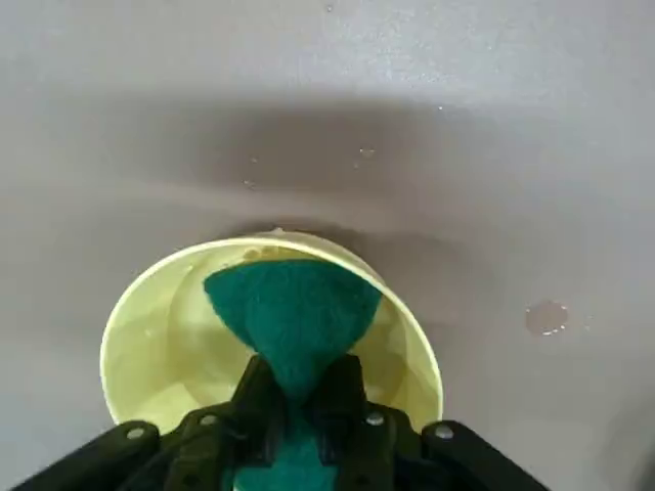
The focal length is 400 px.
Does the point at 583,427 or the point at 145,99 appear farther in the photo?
the point at 583,427

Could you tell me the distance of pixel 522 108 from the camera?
0.140m

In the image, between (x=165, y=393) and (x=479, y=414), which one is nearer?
(x=165, y=393)

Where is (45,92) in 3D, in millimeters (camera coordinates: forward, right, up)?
(152, -110, 61)

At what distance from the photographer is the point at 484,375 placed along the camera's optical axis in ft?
0.582

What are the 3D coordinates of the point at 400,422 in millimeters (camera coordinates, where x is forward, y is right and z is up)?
(106, 19, -47)

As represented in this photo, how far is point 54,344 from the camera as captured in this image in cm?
19.2

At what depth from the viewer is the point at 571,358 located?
0.171 meters

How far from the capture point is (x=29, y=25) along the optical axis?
0.144m

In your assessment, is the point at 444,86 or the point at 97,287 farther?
the point at 97,287

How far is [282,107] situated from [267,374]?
0.095m

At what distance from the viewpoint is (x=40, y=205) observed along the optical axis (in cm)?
16.8

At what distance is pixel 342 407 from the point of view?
0.108 meters

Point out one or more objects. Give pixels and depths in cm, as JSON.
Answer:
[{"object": "sponge", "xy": [293, 312], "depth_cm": 12.9}, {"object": "small yellow dish", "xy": [155, 338], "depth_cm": 15.2}]

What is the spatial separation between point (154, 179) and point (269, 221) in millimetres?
50

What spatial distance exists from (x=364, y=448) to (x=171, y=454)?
4.6 centimetres

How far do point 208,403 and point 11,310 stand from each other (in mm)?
107

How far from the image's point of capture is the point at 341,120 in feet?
0.480
